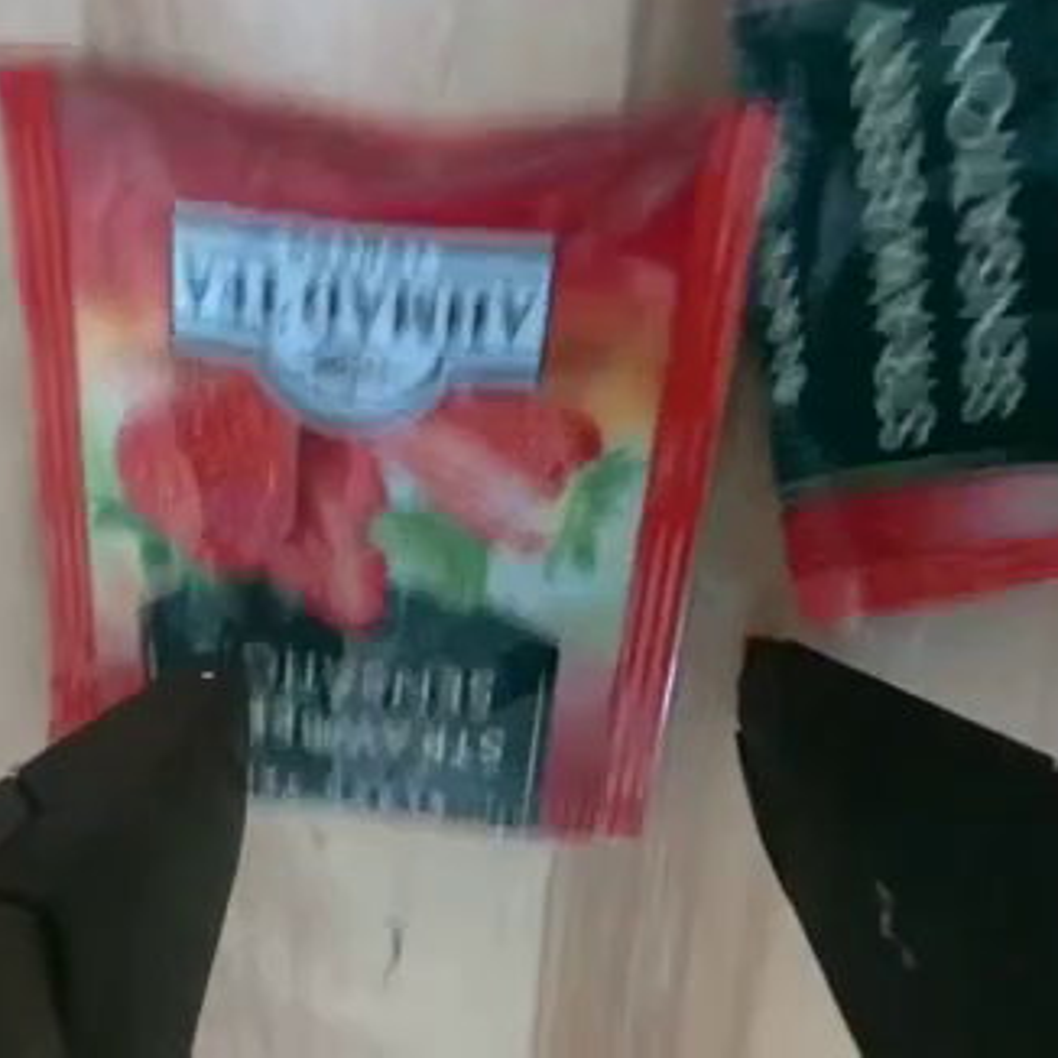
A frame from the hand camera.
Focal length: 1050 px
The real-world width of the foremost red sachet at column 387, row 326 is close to 5.5 centimetres.
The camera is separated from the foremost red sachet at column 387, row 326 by 8.1 centimetres.
